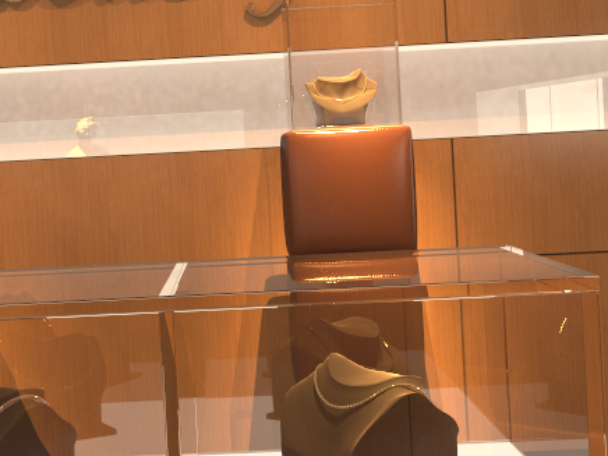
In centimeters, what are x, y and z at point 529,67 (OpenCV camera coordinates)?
(95, -68, 533)

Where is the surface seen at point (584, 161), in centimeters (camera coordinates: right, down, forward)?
(118, -29, 536)

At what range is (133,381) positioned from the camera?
1813mm

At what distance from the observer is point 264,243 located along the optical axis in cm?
531

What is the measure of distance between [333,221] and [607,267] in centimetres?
149

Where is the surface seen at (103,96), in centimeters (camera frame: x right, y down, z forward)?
(-86, -56, 524)

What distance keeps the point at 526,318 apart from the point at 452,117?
3.55 metres

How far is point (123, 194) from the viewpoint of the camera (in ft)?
17.3

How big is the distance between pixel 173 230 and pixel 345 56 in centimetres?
123

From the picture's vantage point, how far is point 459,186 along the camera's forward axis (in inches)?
210

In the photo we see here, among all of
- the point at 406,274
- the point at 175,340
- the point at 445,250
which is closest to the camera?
the point at 175,340

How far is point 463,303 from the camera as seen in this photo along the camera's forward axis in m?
1.83

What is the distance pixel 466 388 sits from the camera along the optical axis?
1839 millimetres

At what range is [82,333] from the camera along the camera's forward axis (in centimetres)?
180

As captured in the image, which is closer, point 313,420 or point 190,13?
point 313,420

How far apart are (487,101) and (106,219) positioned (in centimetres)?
170

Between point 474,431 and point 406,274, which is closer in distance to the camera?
point 474,431

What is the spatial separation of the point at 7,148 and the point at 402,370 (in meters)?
3.72

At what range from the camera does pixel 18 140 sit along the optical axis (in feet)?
17.2

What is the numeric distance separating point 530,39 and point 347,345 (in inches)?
147

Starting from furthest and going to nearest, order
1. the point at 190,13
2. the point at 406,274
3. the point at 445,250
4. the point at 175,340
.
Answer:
the point at 190,13 → the point at 445,250 → the point at 406,274 → the point at 175,340

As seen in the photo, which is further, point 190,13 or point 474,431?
point 190,13

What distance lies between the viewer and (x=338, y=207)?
4490mm
